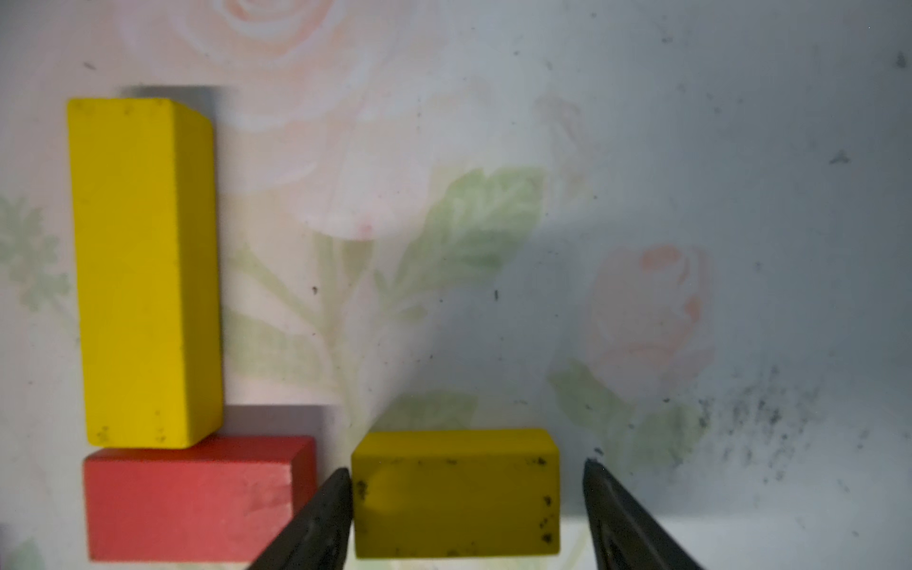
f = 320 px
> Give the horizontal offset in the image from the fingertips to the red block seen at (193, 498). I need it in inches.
Left: 3.0 in
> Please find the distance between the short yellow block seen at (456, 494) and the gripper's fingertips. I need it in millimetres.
~7 mm
